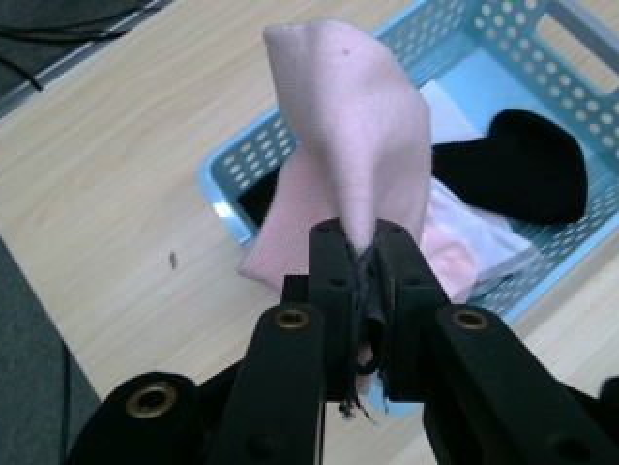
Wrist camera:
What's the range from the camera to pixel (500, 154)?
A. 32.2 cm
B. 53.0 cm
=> A.
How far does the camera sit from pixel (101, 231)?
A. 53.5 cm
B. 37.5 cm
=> B.
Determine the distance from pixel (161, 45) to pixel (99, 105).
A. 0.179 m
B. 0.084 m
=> B.
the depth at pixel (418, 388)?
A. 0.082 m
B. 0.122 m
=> A.
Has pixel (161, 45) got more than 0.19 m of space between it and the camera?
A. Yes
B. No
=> A.
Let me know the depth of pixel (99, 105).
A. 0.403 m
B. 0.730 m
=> A.
